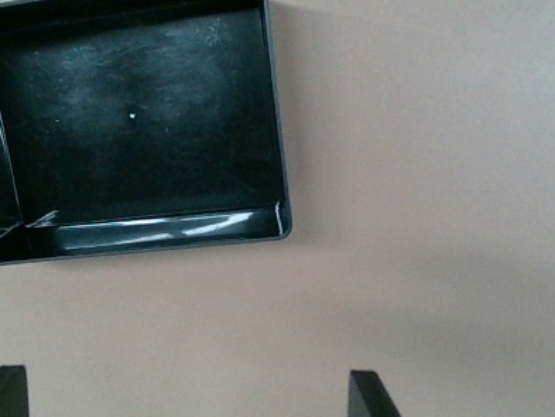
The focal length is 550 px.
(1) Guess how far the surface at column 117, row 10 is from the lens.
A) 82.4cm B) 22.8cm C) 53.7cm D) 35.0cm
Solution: C
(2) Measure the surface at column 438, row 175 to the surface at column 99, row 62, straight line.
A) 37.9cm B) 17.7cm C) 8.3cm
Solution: A
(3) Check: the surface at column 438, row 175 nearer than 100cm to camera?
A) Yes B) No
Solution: A
